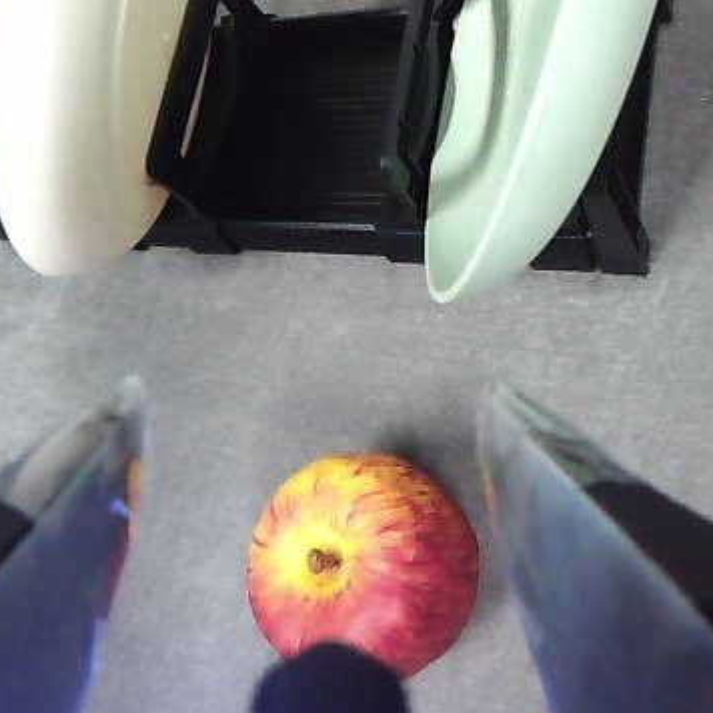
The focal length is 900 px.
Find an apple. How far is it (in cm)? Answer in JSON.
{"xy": [361, 553], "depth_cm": 27.1}
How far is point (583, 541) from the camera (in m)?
0.097
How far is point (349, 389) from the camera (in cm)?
36.3
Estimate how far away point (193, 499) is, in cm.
37.7
